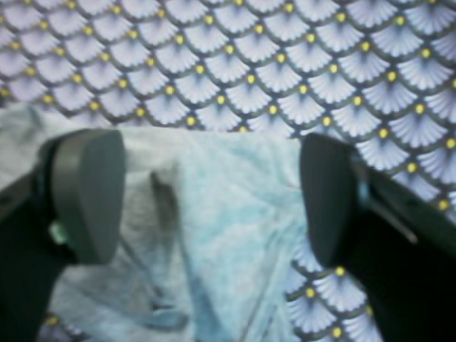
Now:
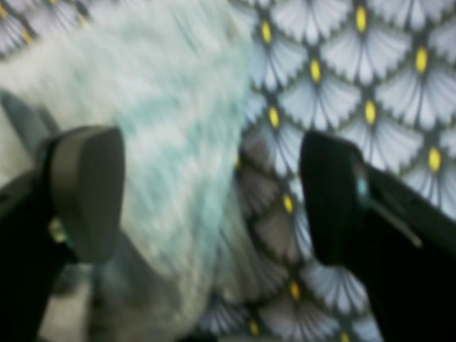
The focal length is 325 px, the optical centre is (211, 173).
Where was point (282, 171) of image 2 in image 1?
[310, 271]
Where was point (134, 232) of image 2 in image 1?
[213, 292]
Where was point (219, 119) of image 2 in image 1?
[289, 233]
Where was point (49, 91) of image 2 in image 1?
[179, 180]
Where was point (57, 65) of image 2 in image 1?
[188, 163]
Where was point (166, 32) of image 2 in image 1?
[267, 167]
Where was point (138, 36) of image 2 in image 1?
[248, 162]
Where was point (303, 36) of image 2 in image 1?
hidden
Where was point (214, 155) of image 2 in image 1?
[279, 254]
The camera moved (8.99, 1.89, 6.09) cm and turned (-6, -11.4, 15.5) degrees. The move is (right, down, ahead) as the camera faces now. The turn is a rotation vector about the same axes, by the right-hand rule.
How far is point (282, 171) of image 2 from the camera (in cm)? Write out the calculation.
In image 1: (310, 271)
Lens distortion: small
Without the rotation = (310, 271) rotated by (6, 11.4, -15.5) degrees = (403, 202)
Shift in x = 403 - 282 = 121 px
Pixels from centre = 403 - 211 = 192 px
Depth = (focal length * move right - pixels from centre * move ahead) / shift = (325 * 8.99 - 192 * 6.09) / 121 = (2921.75 - 1169.28) / 121 = 1752.47 / 121 = 14.5 cm
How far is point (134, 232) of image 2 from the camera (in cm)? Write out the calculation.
In image 1: (213, 292)
Lens distortion: small
Without the rotation = (213, 292) rotated by (6, 11.4, -15.5) degrees = (304, 244)
Shift in x = 304 - 134 = 170 px
Pixels from centre = 304 - 211 = 93 px
Depth = (focal length * move right - pixels from centre * move ahead) / shift = (325 * 8.99 - 93 * 6.09) / 170 = (2921.75 - 566.37) / 170 = 2355.38 / 170 = 13.9 cm
